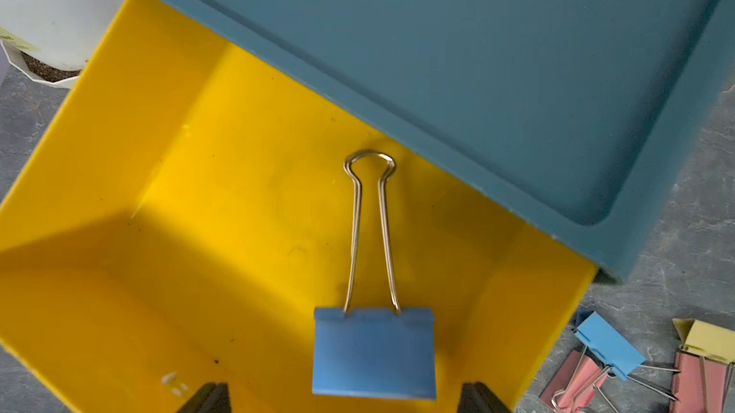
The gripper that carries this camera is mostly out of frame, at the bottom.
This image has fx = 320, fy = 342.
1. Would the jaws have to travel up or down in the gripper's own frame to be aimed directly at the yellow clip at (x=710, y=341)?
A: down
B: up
A
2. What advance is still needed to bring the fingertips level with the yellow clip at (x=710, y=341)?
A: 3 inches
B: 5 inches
B
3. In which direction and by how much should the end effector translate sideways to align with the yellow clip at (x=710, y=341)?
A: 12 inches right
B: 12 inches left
A
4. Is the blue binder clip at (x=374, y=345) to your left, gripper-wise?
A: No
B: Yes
A
